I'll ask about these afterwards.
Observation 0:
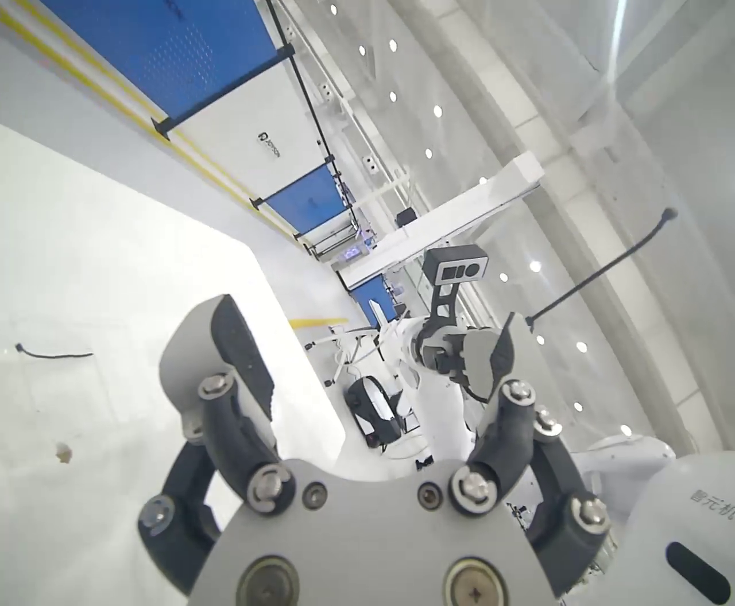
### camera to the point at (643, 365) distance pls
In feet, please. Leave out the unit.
14

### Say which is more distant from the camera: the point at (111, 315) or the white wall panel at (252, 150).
white wall panel at (252, 150)

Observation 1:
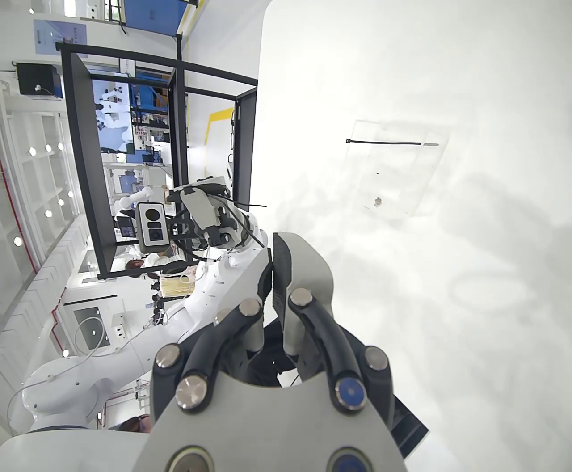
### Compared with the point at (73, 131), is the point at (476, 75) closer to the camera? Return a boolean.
true

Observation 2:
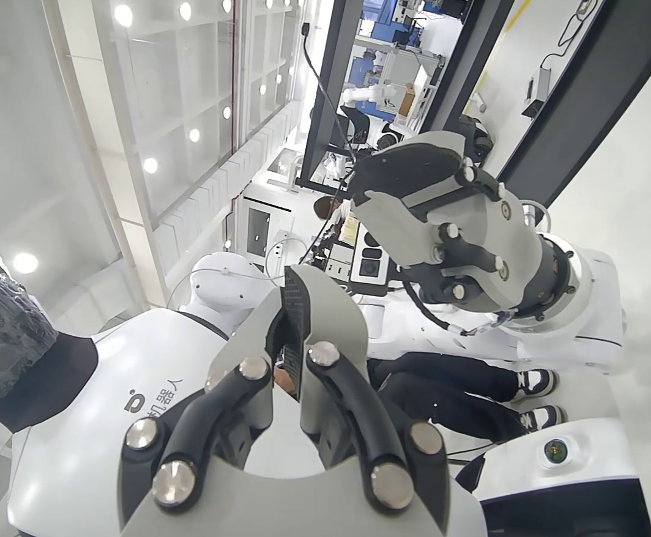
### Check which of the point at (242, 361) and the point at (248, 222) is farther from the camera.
point at (248, 222)

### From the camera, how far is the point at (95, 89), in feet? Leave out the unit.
7

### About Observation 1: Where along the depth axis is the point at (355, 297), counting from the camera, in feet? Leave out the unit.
1

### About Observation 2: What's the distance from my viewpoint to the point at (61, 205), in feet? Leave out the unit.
8

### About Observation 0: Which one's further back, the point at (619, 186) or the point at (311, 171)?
point at (619, 186)

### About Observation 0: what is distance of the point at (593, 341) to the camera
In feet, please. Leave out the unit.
16

